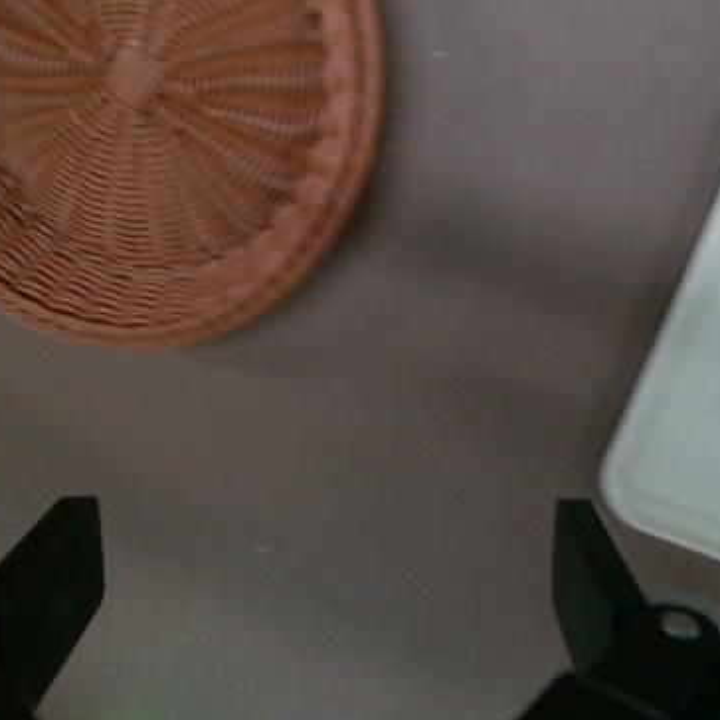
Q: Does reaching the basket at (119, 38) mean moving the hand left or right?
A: left
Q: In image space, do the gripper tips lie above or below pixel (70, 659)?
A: above
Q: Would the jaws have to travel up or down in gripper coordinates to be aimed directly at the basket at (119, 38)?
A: up
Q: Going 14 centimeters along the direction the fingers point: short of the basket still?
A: yes
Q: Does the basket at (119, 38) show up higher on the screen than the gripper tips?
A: yes
